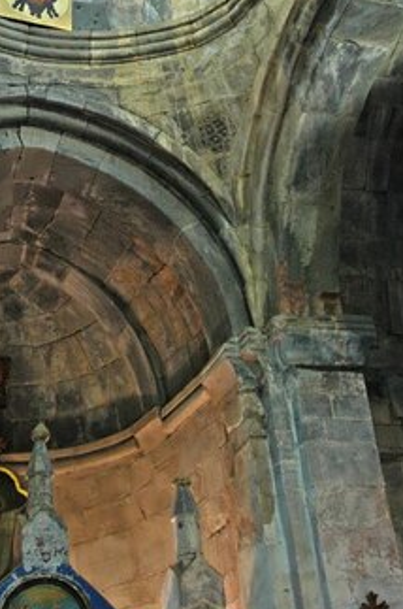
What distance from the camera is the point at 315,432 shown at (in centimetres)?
884

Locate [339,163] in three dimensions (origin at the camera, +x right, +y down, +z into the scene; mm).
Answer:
(1441, -1471, 9873)

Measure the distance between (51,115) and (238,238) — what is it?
2.36 metres

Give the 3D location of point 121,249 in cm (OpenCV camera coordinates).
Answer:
(-92, -63, 1087)

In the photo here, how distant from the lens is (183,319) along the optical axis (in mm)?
10740

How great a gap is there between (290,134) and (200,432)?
3311mm

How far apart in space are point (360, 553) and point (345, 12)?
4.89m

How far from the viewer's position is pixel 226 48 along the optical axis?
10.2m

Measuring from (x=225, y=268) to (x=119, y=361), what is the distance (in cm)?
276

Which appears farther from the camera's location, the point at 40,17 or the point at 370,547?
the point at 40,17

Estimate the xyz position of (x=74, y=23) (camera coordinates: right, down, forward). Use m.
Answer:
(-1.45, -3.20, 10.55)

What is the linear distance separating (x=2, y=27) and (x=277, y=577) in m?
6.14

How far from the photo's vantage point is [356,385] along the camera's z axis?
30.2 ft

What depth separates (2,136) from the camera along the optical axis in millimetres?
9655

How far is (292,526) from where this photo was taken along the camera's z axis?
28.2 ft

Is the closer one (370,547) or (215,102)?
(370,547)

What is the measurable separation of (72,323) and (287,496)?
4559 millimetres

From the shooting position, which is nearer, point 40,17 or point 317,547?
point 317,547

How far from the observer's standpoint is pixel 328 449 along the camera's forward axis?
28.9ft

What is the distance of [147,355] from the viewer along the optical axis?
11397 millimetres

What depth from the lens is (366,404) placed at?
9169 millimetres
